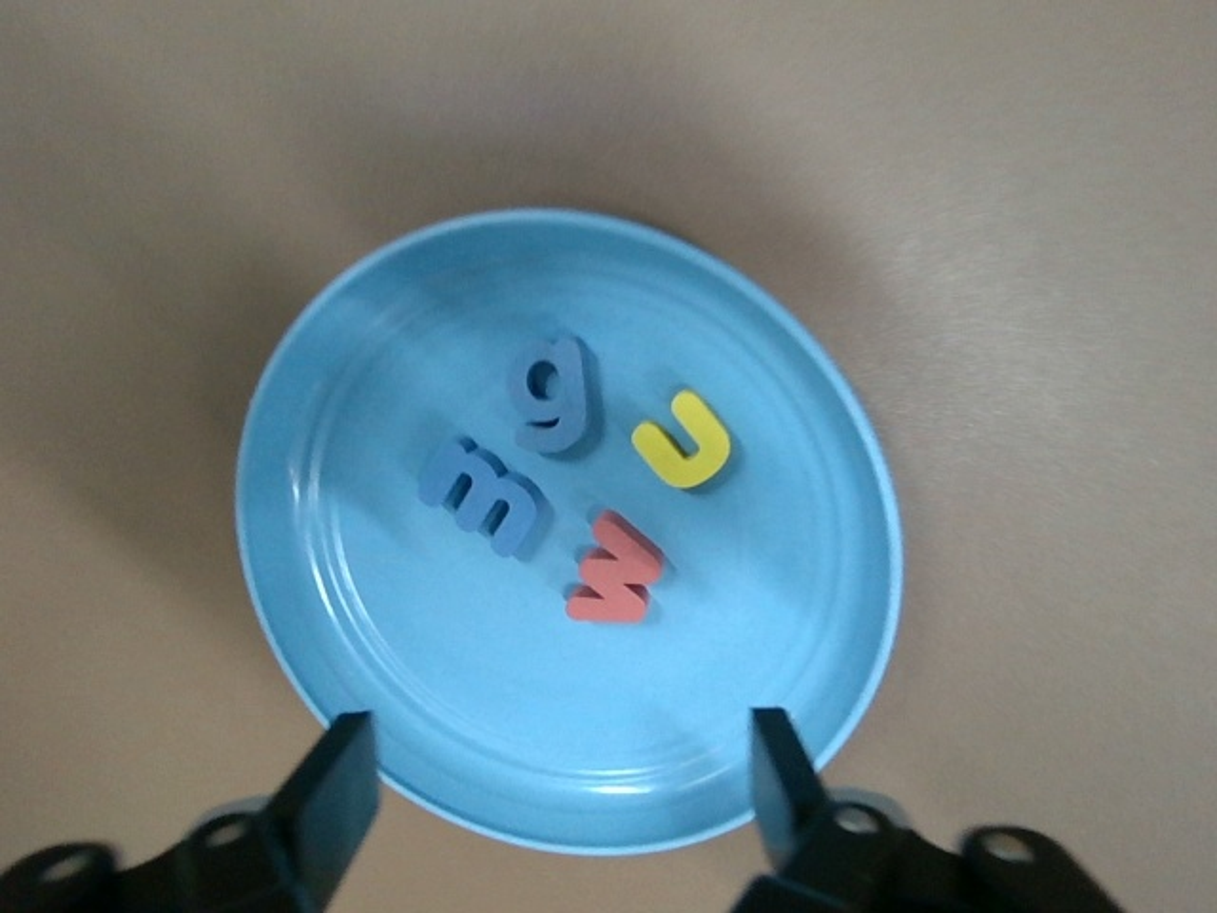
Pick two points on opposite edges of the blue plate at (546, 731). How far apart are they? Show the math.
True size ≈ 19.2 cm
Edge pixels: (317, 298), (822, 763)
Size in pixels = √((822 − 317)² + (763 − 298)²) = 686 px
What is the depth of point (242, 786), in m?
0.291
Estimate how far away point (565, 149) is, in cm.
20.4
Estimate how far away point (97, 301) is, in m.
0.246
